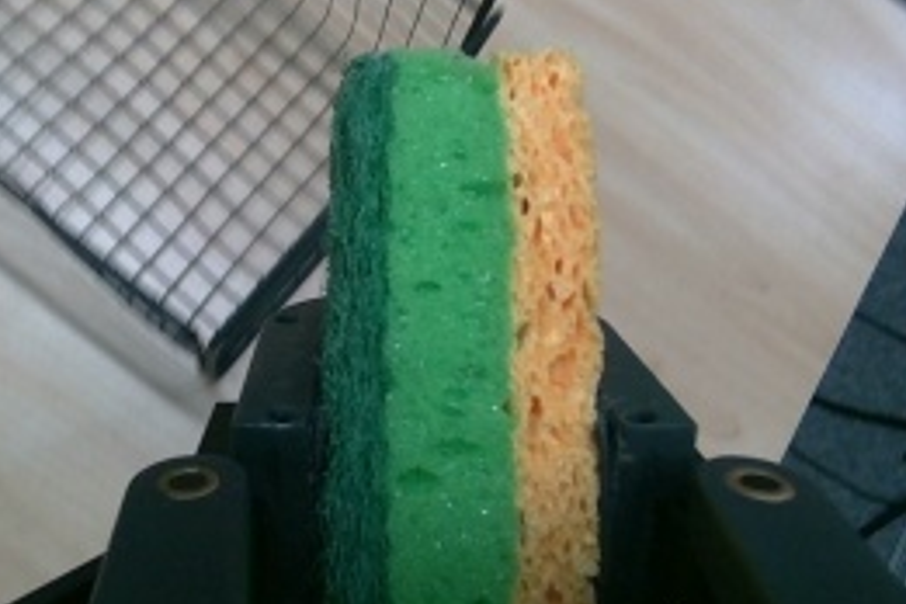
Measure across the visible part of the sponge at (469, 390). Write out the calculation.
Actual size ≈ 2.6 cm
Endpoints: (324, 390), (591, 390)
Size in the image = 591 - 324 = 267 px
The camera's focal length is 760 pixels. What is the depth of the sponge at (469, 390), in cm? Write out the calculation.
Distance from the camera = focal length * actual size / size in the image = 760 * 2.6 / 267 = 7.4 cm
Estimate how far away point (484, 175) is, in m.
0.073
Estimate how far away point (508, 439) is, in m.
0.070
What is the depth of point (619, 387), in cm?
8.3
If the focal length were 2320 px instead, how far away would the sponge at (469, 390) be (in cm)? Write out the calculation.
Distance from the camera = focal length * actual size / size in the image = 2320 * 2.6 / 267 = 22.6 cm
